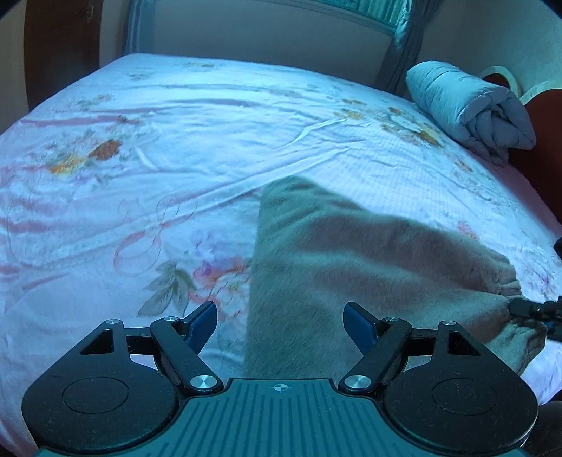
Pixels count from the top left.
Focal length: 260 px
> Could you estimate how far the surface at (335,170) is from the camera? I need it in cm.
Maybe 39.6 cm.
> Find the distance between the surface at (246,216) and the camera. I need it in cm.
Close to 27.9 cm.
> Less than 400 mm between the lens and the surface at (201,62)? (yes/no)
no
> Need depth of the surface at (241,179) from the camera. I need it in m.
It's about 0.325 m away.
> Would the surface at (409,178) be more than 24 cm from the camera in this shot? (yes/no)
yes
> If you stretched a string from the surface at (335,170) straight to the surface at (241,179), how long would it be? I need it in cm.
Roughly 15.7 cm.
